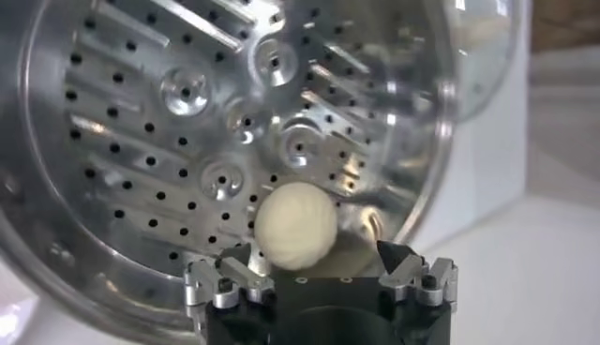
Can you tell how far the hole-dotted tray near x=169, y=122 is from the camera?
About 225 mm.
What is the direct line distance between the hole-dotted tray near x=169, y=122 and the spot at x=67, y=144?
About 65 mm.
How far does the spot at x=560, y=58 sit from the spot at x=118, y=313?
About 1513 mm.
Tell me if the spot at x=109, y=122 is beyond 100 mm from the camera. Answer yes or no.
Yes.
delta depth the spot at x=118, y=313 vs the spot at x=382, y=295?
About 30 mm.
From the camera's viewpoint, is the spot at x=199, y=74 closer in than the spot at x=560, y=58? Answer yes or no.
Yes.
